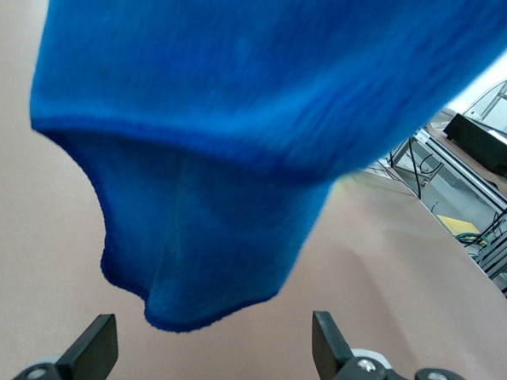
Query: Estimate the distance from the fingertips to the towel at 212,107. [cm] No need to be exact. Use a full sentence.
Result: The gap from the gripper tips to the towel at 212,107 is around 10 cm.
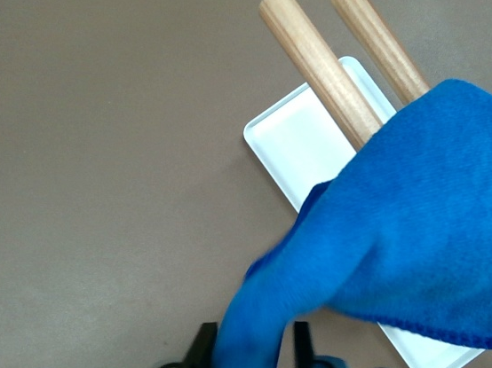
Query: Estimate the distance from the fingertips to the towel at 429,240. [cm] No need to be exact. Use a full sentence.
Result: The gap from the gripper tips to the towel at 429,240 is around 10 cm.
